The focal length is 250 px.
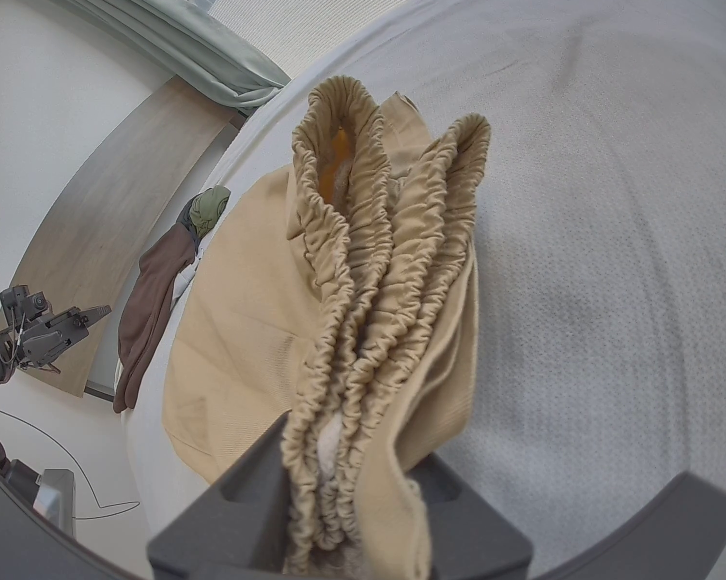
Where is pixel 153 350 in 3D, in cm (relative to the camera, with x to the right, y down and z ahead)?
(-36.8, 11.3, 35.1)

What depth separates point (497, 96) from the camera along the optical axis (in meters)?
0.12

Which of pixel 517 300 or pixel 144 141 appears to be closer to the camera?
pixel 517 300

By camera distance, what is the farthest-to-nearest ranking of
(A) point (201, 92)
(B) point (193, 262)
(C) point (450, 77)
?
(A) point (201, 92)
(B) point (193, 262)
(C) point (450, 77)

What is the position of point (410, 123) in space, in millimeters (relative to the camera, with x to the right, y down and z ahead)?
(34, -110, 147)

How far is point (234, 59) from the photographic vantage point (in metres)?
0.78

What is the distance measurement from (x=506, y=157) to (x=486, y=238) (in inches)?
1.78

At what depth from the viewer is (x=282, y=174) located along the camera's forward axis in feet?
0.60

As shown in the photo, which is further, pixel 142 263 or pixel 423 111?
pixel 142 263

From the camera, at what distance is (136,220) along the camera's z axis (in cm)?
69.9

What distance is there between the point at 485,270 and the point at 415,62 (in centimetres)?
26.0

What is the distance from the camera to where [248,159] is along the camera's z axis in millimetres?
492

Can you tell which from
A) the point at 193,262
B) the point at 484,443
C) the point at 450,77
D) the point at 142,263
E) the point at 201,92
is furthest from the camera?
the point at 201,92

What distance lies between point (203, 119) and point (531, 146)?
4.574ft

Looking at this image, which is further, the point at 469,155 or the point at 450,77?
the point at 450,77

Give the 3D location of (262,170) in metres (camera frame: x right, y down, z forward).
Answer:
(-0.160, -0.193, 0.358)

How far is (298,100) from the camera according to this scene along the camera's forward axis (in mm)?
461

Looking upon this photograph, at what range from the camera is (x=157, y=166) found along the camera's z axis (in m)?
0.76

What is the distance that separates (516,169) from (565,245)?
45 millimetres

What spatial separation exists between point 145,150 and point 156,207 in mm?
270

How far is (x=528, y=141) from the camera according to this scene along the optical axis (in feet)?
0.32

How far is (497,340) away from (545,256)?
3.4cm

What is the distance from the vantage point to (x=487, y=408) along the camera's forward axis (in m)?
0.07
